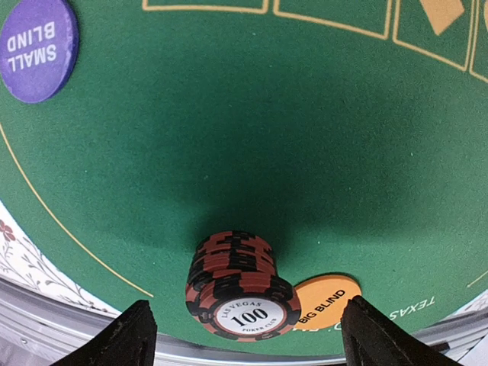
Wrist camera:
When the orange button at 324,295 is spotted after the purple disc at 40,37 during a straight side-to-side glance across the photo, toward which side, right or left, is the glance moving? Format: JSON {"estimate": "right"}
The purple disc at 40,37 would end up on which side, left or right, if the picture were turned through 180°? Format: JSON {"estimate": "right"}
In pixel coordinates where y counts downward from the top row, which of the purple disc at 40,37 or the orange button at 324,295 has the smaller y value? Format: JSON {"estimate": "the purple disc"}
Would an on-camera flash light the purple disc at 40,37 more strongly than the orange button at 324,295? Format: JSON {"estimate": "yes"}
